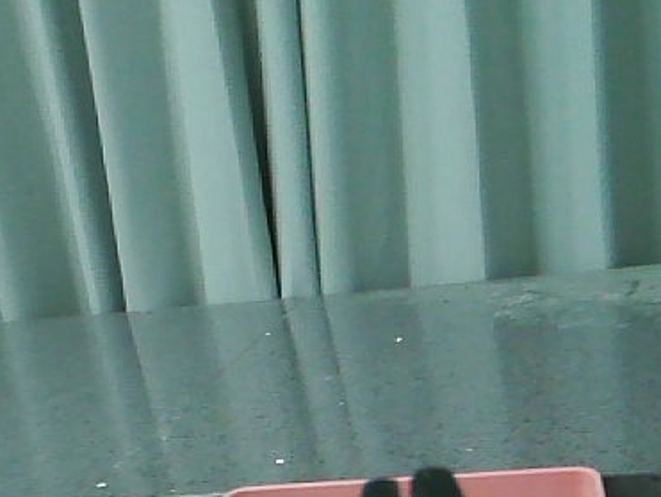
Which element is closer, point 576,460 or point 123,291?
point 576,460

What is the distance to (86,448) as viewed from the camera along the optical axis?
70.5cm

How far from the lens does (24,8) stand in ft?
3.99

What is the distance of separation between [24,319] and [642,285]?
0.85 meters

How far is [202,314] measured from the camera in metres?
1.15

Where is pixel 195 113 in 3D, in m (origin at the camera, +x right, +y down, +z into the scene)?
(-0.175, -0.176, 1.180)

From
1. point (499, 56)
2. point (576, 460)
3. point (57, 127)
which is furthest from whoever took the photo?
point (57, 127)

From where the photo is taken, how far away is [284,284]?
120.7 centimetres

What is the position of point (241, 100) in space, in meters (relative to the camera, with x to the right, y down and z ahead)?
(-0.114, -0.191, 1.168)

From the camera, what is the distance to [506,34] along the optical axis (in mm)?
1113

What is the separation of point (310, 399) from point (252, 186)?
0.49 meters

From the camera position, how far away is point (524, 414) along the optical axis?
2.118ft

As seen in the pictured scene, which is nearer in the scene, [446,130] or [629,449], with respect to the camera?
[629,449]

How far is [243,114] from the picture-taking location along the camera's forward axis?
46.10 inches

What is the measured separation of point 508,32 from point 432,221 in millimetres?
259

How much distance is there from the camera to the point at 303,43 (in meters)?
1.14

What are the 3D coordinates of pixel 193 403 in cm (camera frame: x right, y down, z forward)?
(-12.1, 13.8, 78.4)

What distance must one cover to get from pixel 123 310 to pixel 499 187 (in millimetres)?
553

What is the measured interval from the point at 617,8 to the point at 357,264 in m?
0.46

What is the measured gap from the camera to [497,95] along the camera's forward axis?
1.12 meters

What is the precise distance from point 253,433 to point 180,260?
1.983 feet

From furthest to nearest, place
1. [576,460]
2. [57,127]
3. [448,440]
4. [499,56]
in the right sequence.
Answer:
[57,127]
[499,56]
[448,440]
[576,460]

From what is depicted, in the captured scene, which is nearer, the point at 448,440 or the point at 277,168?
the point at 448,440
